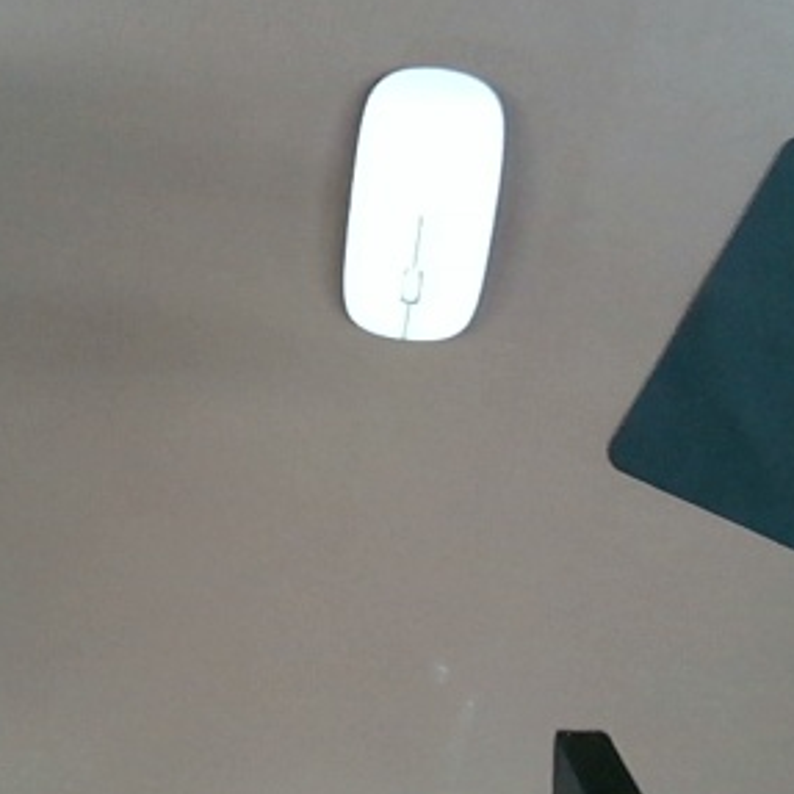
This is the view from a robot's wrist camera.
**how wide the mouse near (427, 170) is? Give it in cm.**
about 5.7 centimeters

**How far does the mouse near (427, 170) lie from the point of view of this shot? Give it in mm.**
about 430 millimeters

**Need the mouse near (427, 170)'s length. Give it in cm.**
about 11.2 centimeters

